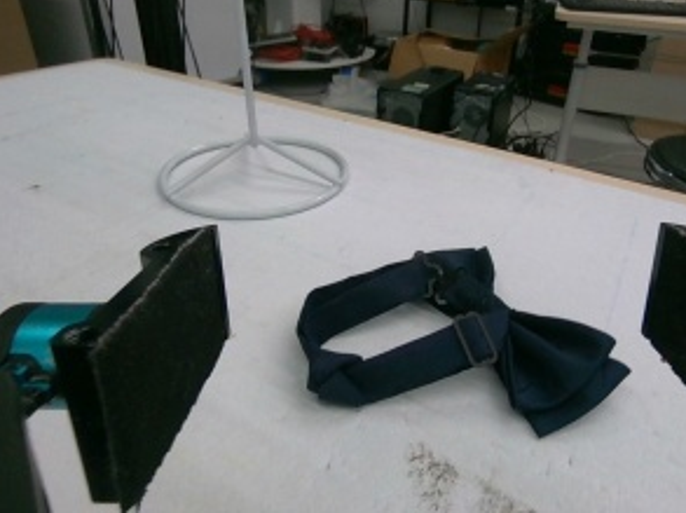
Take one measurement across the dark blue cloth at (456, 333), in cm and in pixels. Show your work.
Physical span ≈ 13.0 cm
Opposite edges: (303, 309), (610, 357)
Span in pixels = √((610 - 303)² + (357 - 309)²) = 311 px
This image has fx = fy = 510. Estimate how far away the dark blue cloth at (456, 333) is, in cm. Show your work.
Depth = focal length · physical span / span in pixels = 510 · 13.0 / 311 = 21.3 cm
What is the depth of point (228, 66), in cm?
247.0
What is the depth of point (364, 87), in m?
2.939
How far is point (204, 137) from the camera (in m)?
0.448
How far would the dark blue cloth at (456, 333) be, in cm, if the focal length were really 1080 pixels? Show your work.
Depth = focal length · physical span / span in pixels = 1080 · 13.0 / 311 = 45.1 cm
